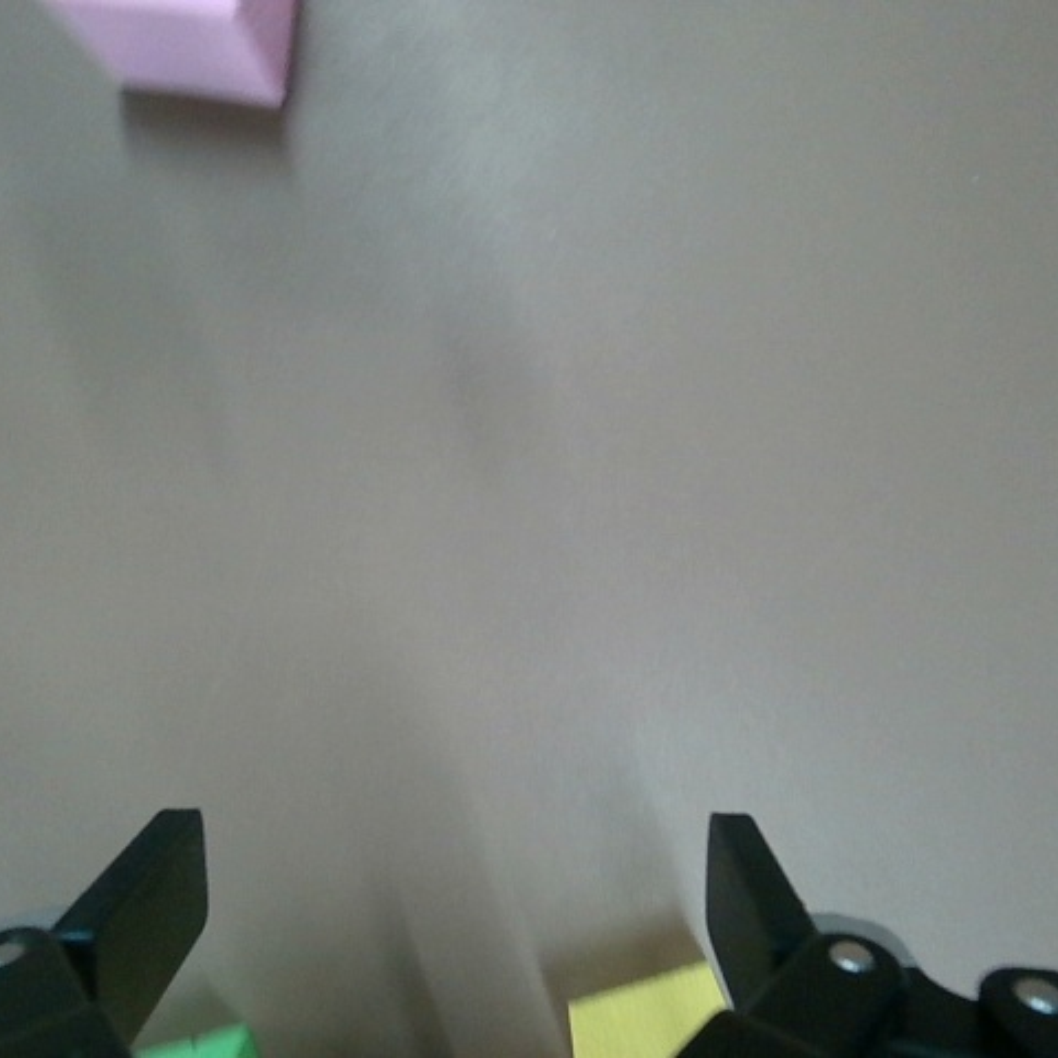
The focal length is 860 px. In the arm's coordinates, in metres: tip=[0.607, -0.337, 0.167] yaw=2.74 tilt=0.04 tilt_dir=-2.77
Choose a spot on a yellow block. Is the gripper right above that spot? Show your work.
Yellow block: pixel (646, 1019)
Going straight down, the gripper lands at: (472, 670)
Error right in the image: about 0.065 m
Error up in the image: about -0.132 m
Image right, in the arm's axes = (cos(yaw), sin(yaw)) = (cos(2.74), sin(2.74)) = (-0.920, 0.391)
Image up, in the arm's axes = (-sin(yaw), cos(yaw)) = (-0.391, -0.920)
Move = error right * image right + error up * image up = 0.065 * (-0.920, 0.391) + (-0.132) * (-0.391, -0.920) = (-0.008, 0.147) m
New position = tip + move = (0.607, -0.337) + (-0.008, 0.147) = (0.599, -0.190) m
Distance to move = sqrt((-0.008)^2 + 0.147^2) = 0.147 m
Lined up (within 0.02 m)? 0.147 >= 0.02, so no
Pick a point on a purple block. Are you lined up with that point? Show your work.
Purple block: pixel (221, 49)
Going straight down, the gripper lands at: (472, 670)
Error right in the image: about -0.080 m
Error up in the image: about 0.220 m
Image right, in the arm's axes = (cos(yaw), sin(yaw)) = (cos(2.74), sin(2.74)) = (-0.920, 0.391)
Image up, in the arm's axes = (-sin(yaw), cos(yaw)) = (-0.391, -0.920)
Move = error right * image right + error up * image up = -0.080 * (-0.920, 0.391) + 0.220 * (-0.391, -0.920) = (-0.012, -0.234) m
New position = tip + move = (0.607, -0.337) + (-0.012, -0.234) = (0.595, -0.571) m
Distance to move = sqrt((-0.012)^2 + (-0.234)^2) = 0.234 m
Lined up (within 0.02 m)? 0.234 >= 0.02, so no
